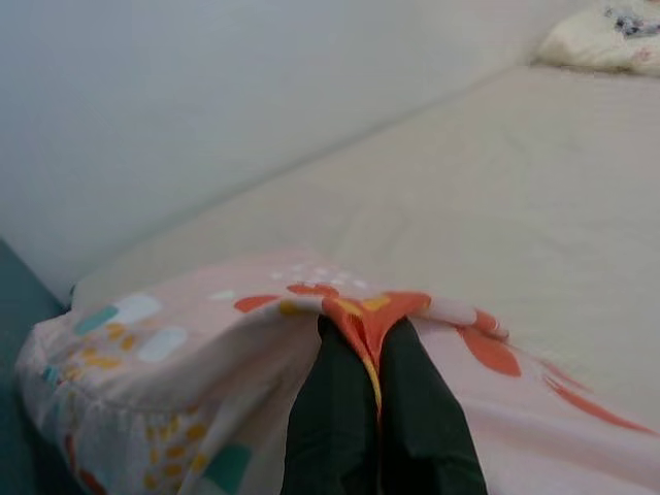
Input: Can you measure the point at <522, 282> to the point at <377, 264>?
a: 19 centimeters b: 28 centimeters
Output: a
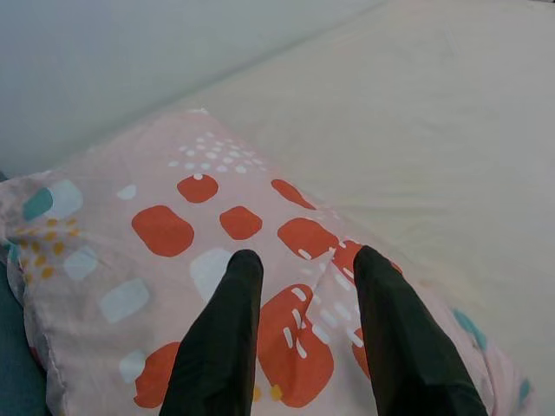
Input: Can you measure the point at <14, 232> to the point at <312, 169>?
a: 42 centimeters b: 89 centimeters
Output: a
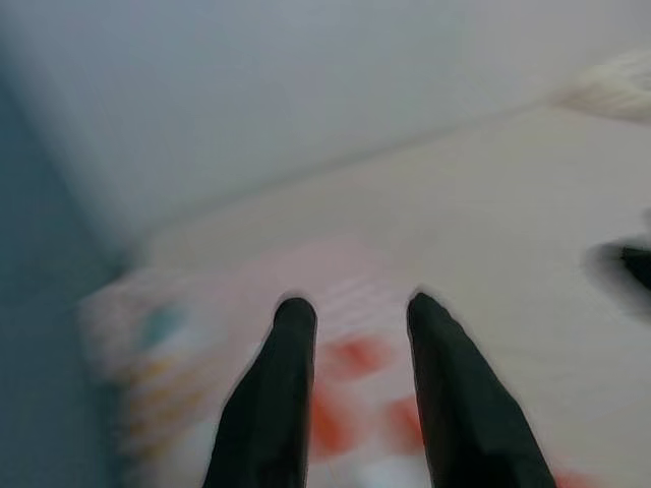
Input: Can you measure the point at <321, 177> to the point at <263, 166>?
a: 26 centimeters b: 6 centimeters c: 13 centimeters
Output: c
